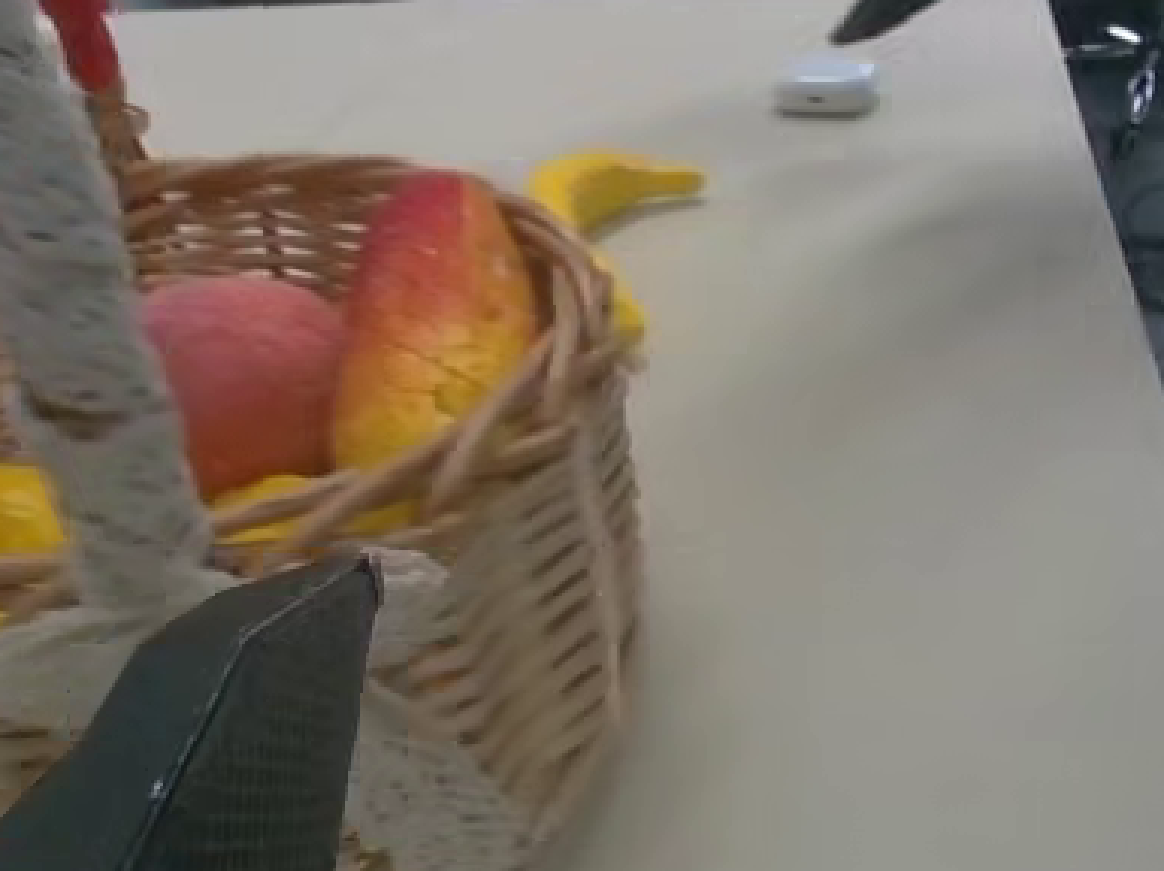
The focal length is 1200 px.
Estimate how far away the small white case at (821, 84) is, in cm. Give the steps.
Actual size ~ 5.0 cm
Endpoints: (778, 84), (878, 84)
Size in the image = 878 - 778 = 100 px
Distance from the camera = focal length * actual size / size in the image = 1200 * 5.0 / 100 = 60.0 cm
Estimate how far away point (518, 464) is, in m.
0.20
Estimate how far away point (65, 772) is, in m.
0.07
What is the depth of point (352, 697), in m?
0.10
